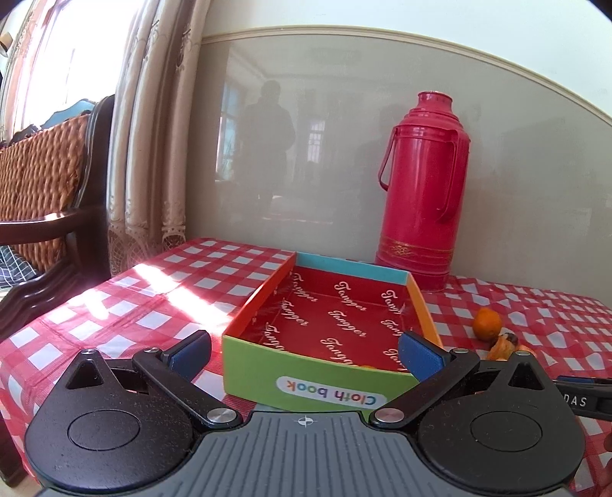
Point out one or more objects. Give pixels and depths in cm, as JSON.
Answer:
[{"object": "shallow cardboard box", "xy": [306, 386], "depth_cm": 18.5}]

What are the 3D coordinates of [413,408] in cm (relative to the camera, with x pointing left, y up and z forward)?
(-2.8, -3.7, 6.3)

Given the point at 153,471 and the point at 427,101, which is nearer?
the point at 153,471

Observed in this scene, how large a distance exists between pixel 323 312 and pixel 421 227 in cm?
23.1

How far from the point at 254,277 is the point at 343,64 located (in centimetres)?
51.3

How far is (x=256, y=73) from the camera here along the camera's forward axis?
22.60 inches

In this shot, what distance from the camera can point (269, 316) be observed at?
31.3 centimetres

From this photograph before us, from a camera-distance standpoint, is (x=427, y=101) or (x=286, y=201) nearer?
(x=427, y=101)

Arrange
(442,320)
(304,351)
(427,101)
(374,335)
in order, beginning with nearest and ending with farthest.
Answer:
(304,351)
(374,335)
(442,320)
(427,101)

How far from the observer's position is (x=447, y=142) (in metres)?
0.394

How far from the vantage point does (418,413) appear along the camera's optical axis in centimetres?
6.1

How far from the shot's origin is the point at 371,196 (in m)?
0.605

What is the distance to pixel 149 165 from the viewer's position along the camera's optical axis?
0.562m

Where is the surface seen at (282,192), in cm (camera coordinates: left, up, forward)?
(5.4, 16.5, 64.2)

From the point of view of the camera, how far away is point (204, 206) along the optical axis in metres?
0.688

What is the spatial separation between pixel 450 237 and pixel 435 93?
26.9 centimetres

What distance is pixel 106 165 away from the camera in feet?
1.955

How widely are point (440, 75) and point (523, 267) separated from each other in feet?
1.660
